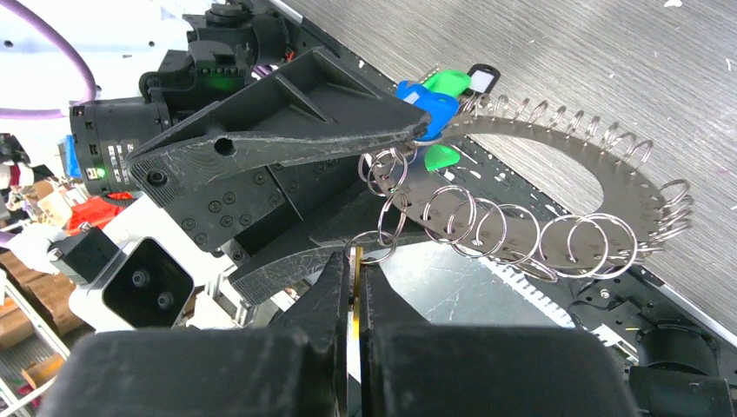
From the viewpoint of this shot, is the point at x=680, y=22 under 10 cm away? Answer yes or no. No
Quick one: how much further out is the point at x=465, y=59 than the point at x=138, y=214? 21.2 cm behind.
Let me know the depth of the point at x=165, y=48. About 36.5 cm.
